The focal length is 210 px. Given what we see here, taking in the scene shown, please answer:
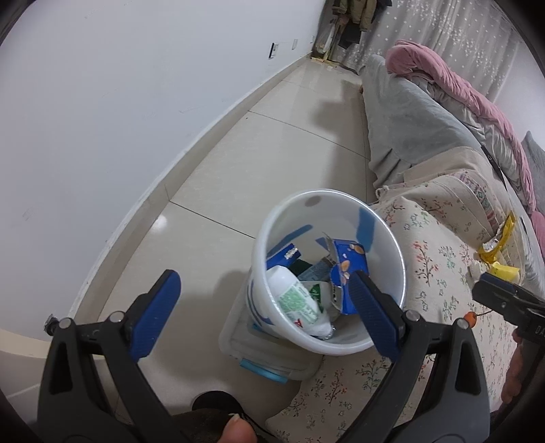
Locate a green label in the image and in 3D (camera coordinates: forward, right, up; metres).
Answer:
(296, 300), at (0.212, 0.035, -0.092)

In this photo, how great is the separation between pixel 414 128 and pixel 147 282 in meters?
0.80

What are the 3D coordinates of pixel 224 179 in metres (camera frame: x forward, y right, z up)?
(0.631, -0.120, 0.109)

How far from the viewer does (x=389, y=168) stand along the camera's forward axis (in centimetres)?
55.6

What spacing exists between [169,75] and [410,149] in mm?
618

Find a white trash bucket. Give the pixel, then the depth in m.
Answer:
(395, 252), 0.222 m

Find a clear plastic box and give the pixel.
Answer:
(269, 351)

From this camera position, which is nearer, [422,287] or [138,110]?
[422,287]

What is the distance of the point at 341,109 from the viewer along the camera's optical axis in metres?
1.12

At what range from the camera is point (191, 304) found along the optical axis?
419mm

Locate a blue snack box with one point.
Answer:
[347, 269]

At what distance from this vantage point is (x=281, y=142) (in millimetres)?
789

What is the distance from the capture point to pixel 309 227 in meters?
0.30

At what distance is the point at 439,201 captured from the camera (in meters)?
0.24

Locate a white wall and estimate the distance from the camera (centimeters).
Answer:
(102, 119), 24.1 centimeters

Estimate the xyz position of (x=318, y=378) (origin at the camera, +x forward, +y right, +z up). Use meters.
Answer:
(0.260, 0.090, -0.269)

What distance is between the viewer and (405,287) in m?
0.19

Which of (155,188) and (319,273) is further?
(155,188)

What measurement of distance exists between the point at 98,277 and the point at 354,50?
2916mm

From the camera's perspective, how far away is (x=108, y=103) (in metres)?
0.23

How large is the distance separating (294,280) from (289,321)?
0.07m

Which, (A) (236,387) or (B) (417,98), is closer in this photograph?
(A) (236,387)
